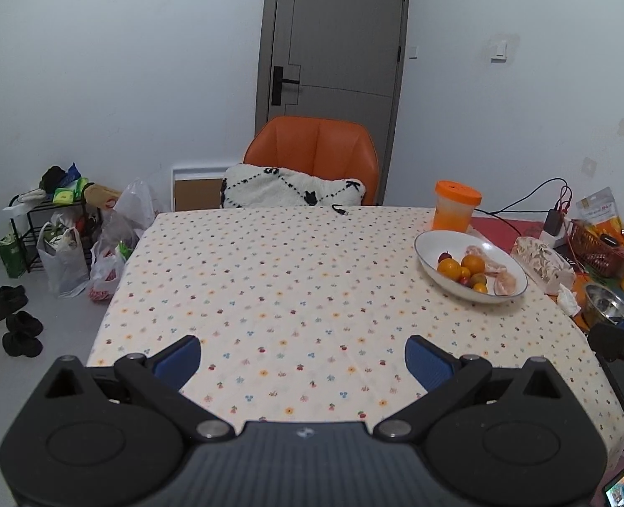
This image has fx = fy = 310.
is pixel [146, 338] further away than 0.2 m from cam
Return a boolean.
true
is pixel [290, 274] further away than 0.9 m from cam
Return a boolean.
false
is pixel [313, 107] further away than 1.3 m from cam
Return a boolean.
true
